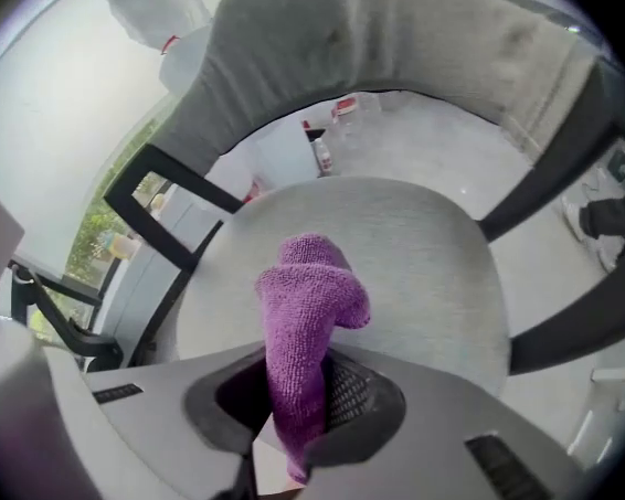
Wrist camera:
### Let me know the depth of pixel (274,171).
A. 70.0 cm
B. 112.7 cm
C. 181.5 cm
A. 70.0 cm

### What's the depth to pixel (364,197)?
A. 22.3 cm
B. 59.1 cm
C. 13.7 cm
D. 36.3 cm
A. 22.3 cm

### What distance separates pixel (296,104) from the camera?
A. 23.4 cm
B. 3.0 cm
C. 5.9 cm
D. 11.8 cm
A. 23.4 cm

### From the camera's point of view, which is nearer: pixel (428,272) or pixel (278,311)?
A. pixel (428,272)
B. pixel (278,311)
B. pixel (278,311)

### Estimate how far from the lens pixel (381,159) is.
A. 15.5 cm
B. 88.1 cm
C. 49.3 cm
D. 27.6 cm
B. 88.1 cm

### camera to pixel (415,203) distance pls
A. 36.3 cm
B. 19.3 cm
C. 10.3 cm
B. 19.3 cm

